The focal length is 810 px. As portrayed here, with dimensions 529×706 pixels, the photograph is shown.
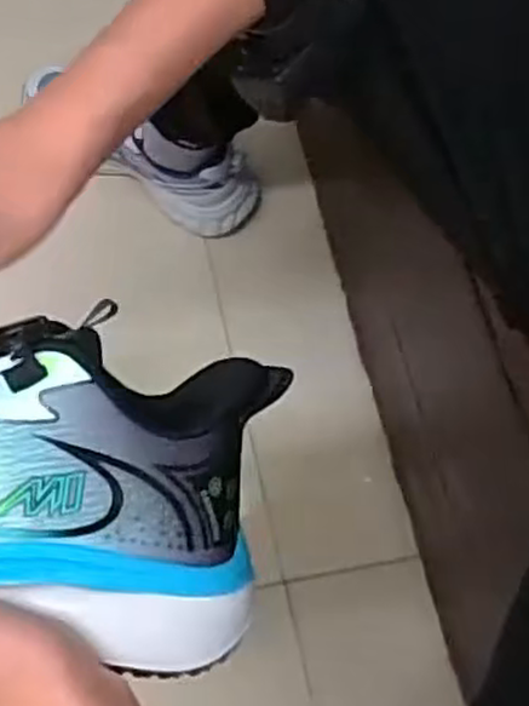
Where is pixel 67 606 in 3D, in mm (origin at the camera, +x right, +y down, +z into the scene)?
(-78, 95, 333)

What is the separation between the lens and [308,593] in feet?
2.882

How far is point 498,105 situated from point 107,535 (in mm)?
323

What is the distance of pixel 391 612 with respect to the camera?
2.878 feet

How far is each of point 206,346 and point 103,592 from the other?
0.567 m

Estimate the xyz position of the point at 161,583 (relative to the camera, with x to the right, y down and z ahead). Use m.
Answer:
(-0.043, 0.088, 0.347)

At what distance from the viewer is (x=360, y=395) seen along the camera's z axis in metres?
0.926

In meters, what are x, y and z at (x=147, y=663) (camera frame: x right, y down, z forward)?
(-0.048, 0.117, 0.344)

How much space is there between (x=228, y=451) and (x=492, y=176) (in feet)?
0.814

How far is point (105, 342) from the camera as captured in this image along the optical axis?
0.860 m

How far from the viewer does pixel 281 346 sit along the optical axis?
0.922 m

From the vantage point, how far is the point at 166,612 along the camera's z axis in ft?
1.149

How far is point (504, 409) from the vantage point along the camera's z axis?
714mm

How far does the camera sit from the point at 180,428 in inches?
13.76

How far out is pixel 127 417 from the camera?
13.15 inches
